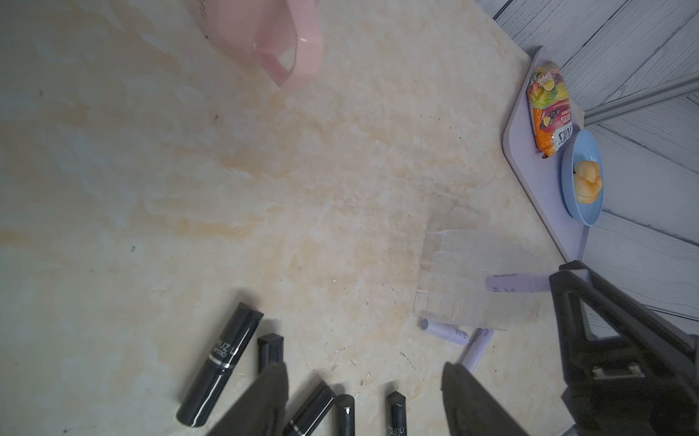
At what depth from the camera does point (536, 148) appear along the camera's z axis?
1.477 feet

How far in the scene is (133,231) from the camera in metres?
0.16

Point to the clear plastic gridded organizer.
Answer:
(466, 272)

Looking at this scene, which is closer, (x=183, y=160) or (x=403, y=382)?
(x=183, y=160)

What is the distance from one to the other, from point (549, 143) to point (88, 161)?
0.59 meters

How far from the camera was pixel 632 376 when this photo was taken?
142mm

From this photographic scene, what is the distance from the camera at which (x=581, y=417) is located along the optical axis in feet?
0.49

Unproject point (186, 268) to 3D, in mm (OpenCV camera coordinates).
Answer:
(-113, 34, 174)

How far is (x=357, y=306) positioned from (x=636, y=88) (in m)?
0.79

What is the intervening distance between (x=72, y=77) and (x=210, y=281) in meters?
0.14

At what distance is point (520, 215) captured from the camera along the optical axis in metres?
0.42

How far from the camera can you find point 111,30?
16.4 cm

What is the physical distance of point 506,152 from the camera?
1.292 ft

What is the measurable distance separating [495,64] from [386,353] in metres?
0.44

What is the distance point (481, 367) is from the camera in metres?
0.34

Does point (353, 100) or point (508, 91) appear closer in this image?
point (353, 100)

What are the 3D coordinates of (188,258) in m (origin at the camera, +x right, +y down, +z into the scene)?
(-0.112, 0.027, 0.175)

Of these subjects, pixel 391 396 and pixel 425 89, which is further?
pixel 425 89
